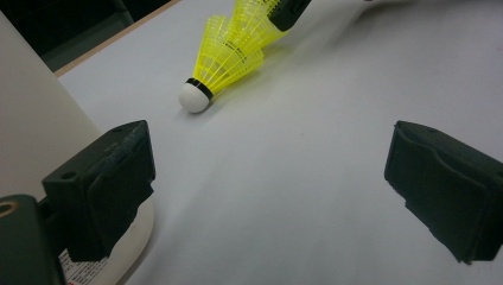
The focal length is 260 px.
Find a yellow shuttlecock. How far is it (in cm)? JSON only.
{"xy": [225, 62], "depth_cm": 22.6}
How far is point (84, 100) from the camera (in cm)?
30.1
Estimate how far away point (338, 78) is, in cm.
22.7
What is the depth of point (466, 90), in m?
0.186
